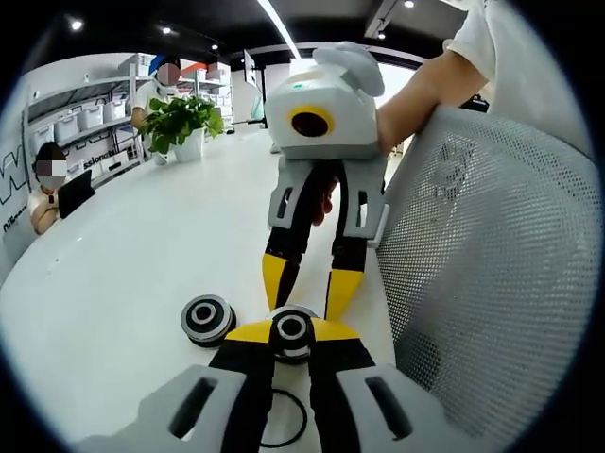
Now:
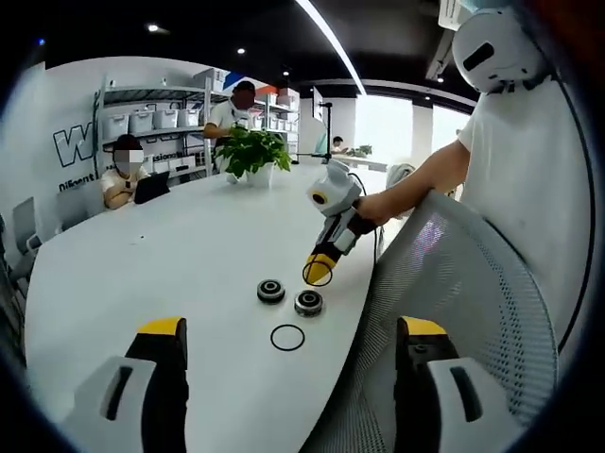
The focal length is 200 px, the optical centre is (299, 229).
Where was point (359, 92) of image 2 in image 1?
[293, 57]
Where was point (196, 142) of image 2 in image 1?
[126, 136]
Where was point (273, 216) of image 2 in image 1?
[205, 187]
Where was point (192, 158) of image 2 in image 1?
[124, 153]
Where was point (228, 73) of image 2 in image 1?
[153, 56]
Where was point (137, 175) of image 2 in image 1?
[61, 185]
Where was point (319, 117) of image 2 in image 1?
[252, 81]
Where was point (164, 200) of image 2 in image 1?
[89, 205]
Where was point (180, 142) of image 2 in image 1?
[110, 140]
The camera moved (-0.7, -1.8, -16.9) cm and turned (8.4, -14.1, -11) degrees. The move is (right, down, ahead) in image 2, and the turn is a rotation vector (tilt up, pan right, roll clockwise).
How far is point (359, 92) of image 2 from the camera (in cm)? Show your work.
Match in image 1: (293, 57)
Lens distortion: too large to triangulate
Depth ≈ 471.7 cm
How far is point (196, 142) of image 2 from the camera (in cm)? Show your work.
Match in image 1: (126, 136)
Lens distortion: too large to triangulate
Depth ≈ 262.7 cm
